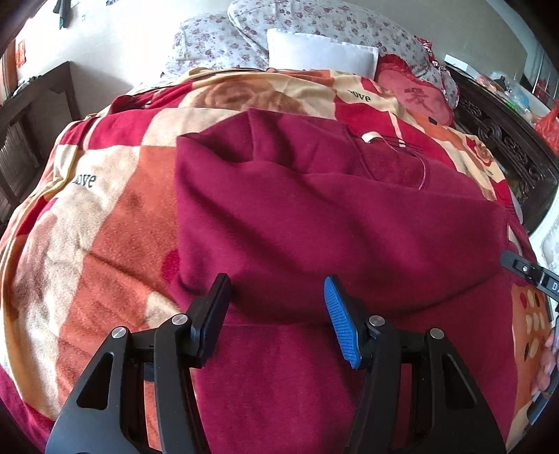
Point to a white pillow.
(321, 56)
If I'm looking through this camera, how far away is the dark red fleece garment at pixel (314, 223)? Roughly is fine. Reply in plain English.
The camera is 16 centimeters from the dark red fleece garment at pixel (314, 223).
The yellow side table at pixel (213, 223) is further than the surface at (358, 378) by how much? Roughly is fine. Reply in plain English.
I'd need a view that shows the yellow side table, and this one doesn't.
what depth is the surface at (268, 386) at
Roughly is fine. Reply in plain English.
11 centimeters or so.
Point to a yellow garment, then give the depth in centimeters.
I can't find the yellow garment in this picture.
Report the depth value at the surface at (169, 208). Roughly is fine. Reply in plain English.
It's roughly 18 centimeters from the lens.
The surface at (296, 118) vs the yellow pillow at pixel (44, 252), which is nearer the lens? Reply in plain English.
I don't see a yellow pillow.
